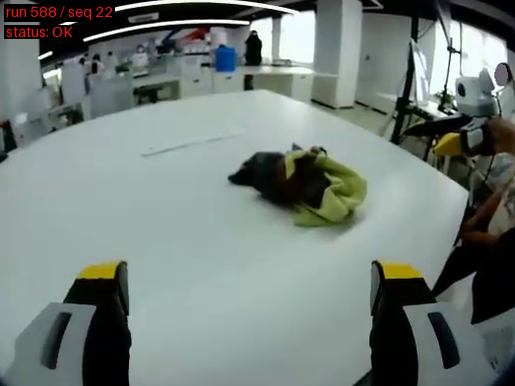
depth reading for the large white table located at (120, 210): 31 centimetres
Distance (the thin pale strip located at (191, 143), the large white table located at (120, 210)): 27 centimetres
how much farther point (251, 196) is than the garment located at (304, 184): 5 centimetres
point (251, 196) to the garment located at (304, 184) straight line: 10 centimetres
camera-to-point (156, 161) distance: 44 centimetres
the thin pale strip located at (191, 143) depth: 51 centimetres
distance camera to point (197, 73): 199 centimetres
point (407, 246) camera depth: 26 centimetres
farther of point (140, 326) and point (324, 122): Point (324, 122)
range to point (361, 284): 22 centimetres
